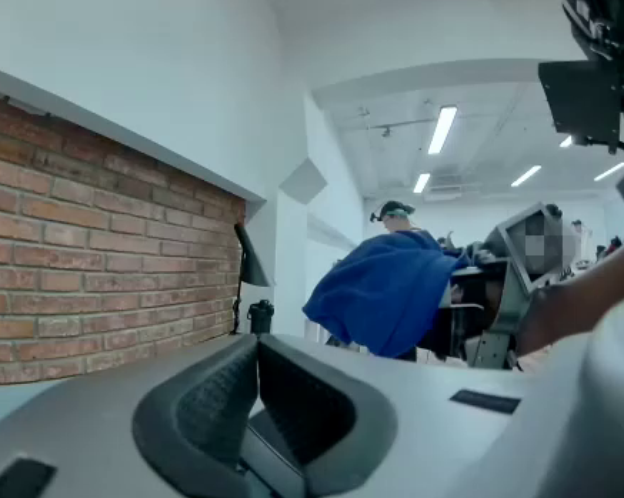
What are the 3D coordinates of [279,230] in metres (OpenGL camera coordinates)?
(-0.161, 0.091, -1.057)

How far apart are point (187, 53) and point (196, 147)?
36.3cm

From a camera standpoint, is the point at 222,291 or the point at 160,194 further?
the point at 222,291

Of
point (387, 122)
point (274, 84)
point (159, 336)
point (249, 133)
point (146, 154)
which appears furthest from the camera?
point (387, 122)

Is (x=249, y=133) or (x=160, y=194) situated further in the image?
(x=249, y=133)

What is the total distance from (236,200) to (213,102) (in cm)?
48.3

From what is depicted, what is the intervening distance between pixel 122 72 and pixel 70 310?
64.1cm

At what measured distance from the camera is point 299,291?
1.27 m

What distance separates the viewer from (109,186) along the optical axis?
0.42 metres

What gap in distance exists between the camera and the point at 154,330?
584mm

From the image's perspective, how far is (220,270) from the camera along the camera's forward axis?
0.91 metres

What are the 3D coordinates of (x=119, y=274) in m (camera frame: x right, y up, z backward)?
(-0.544, -0.091, -0.467)

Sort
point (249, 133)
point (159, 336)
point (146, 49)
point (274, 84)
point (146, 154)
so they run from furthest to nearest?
point (274, 84) → point (249, 133) → point (159, 336) → point (146, 154) → point (146, 49)

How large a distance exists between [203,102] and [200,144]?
0.17m

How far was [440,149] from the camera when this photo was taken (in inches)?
160.24

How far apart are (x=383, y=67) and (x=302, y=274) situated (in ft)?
4.44

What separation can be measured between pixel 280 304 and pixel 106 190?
89.3cm

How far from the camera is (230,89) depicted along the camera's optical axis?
2.337 ft

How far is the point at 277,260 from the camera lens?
1040 millimetres

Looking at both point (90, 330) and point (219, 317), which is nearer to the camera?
point (90, 330)

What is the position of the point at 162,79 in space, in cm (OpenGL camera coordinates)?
(-41.4, 49.7, -41.1)

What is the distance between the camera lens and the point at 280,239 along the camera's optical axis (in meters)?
1.07

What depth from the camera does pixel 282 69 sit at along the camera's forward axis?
120.6cm
